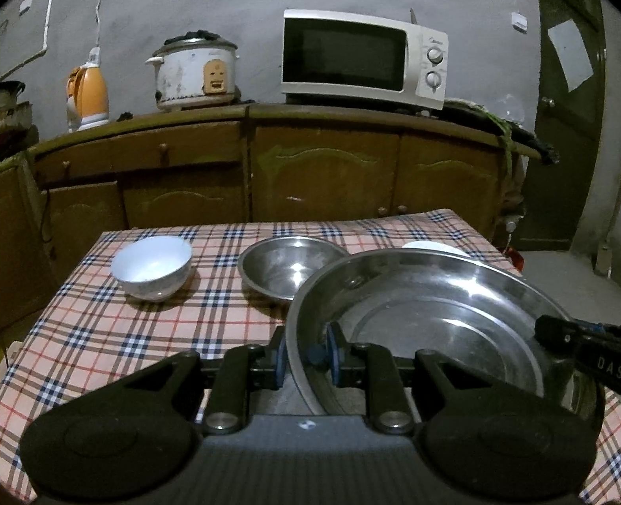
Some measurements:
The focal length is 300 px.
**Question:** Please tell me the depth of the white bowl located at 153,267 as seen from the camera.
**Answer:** Approximately 42.9 cm.

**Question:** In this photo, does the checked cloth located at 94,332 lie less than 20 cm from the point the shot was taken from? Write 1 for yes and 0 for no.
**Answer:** 0

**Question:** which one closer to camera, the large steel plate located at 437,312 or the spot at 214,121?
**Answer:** The large steel plate located at 437,312.

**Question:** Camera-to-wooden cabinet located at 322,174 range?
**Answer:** Approximately 74.0 cm.

